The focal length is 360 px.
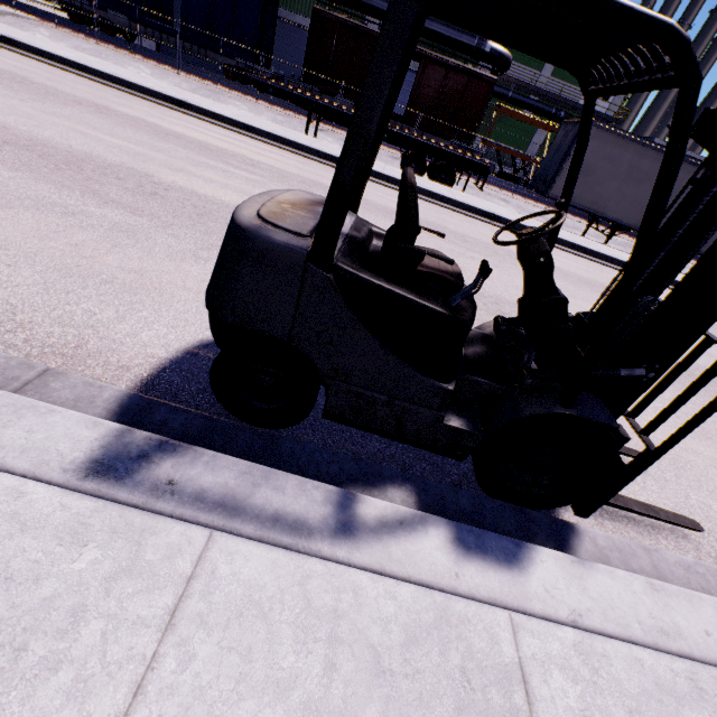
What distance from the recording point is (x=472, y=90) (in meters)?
21.1

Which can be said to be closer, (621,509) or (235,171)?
(621,509)

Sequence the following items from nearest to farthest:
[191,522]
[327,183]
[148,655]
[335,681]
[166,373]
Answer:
[148,655], [335,681], [191,522], [166,373], [327,183]

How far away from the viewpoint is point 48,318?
2385 mm

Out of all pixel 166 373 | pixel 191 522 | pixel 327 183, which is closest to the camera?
pixel 191 522

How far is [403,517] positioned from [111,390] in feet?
5.63

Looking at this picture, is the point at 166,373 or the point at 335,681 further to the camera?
the point at 166,373

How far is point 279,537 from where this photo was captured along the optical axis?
55.9 inches

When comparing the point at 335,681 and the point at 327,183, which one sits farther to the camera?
the point at 327,183

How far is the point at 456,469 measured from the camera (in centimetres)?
240

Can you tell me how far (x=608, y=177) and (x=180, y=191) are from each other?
1595 centimetres

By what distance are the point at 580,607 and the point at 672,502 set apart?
1.96 m

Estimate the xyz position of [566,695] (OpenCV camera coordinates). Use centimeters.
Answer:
(76, 123, 130)

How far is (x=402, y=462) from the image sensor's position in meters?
2.32

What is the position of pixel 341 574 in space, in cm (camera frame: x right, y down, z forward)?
(-7, 84, 140)

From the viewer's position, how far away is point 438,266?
2.09 m

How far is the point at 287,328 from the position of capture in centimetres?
179

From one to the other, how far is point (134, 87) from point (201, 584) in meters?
14.1

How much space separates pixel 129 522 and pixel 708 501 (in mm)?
4149

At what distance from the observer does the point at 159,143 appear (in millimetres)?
6879

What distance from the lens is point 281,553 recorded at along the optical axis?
140 centimetres

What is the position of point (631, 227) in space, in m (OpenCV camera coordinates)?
(11.30, -5.41, 14.85)

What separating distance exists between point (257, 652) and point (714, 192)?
9.28 ft
